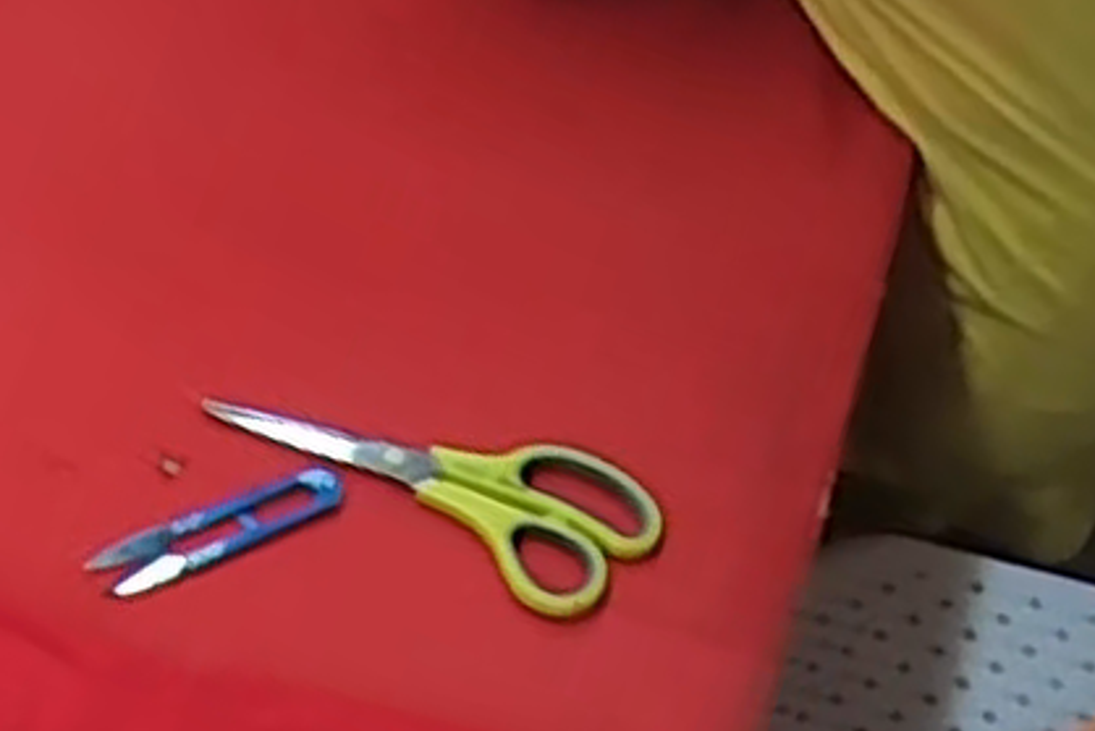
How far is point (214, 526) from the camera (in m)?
0.675
